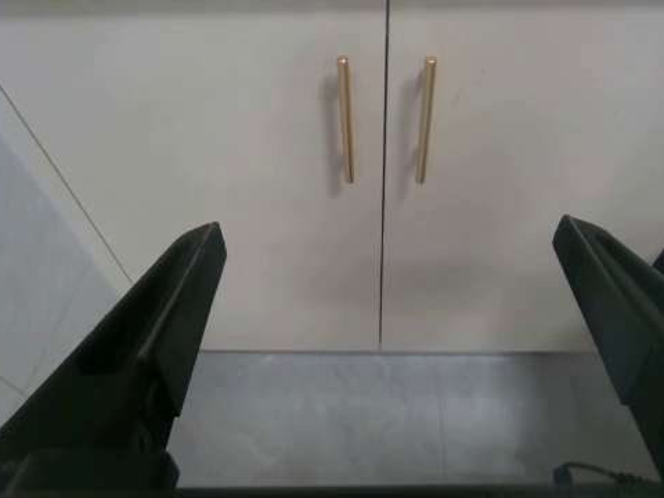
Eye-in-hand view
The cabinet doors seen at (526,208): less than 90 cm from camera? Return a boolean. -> true
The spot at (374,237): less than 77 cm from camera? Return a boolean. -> true
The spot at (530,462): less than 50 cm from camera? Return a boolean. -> false
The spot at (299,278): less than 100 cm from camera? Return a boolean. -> true
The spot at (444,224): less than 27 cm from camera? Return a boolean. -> false
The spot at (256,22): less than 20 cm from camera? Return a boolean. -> false
